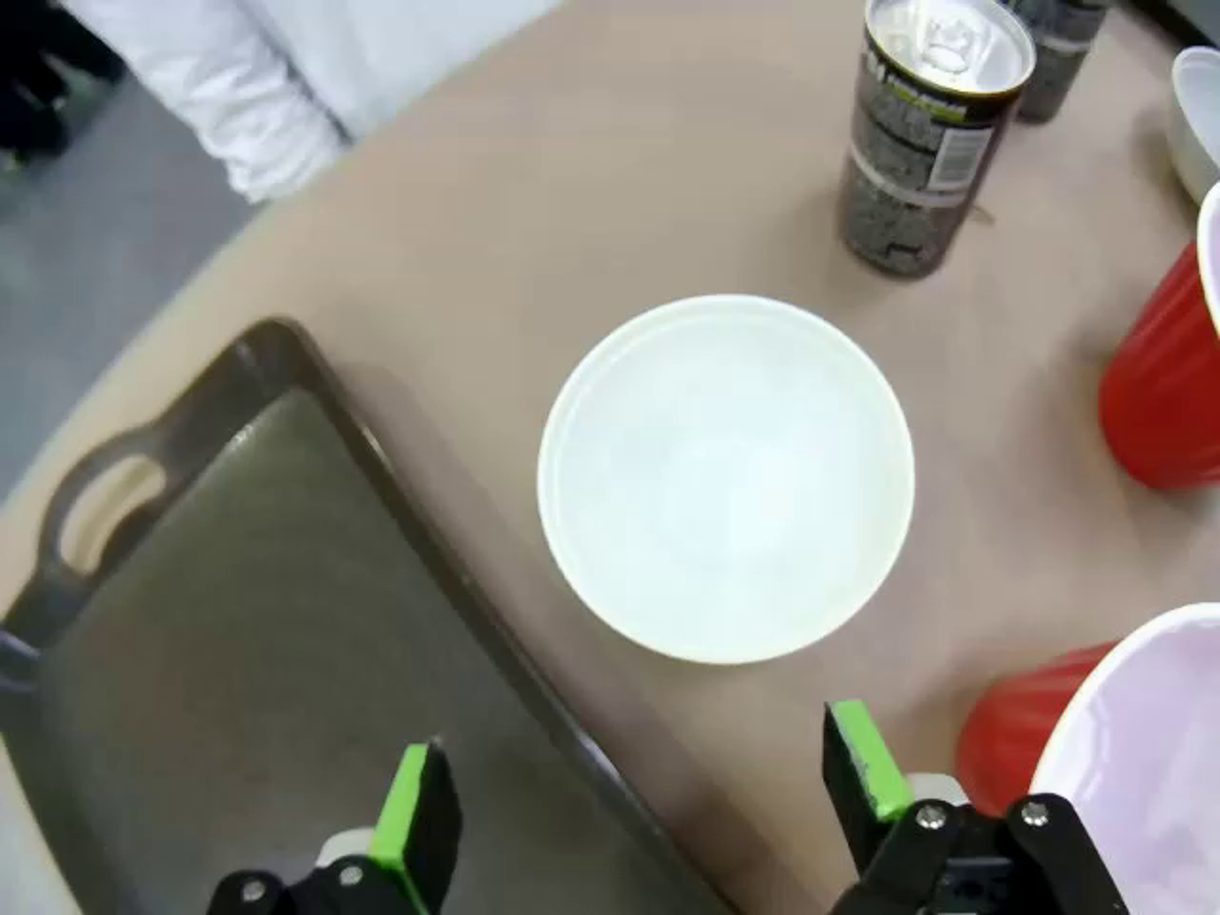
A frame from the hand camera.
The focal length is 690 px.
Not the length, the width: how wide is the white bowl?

Roughly 11.0 cm

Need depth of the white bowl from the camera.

Roughly 23.8 cm

